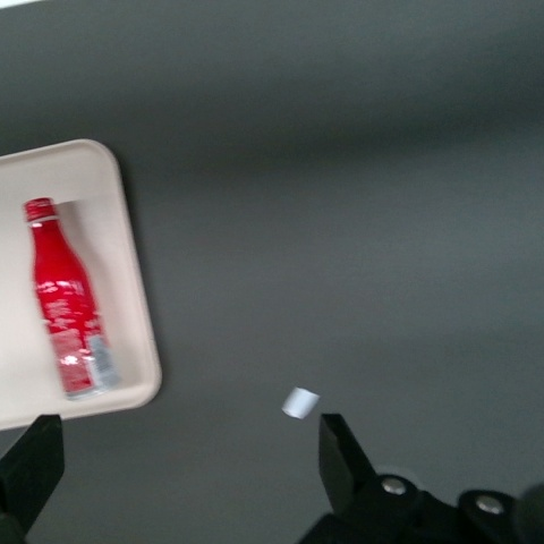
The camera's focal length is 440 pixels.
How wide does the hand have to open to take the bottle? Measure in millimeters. 46 millimetres.
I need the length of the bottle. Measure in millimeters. 186 millimetres.
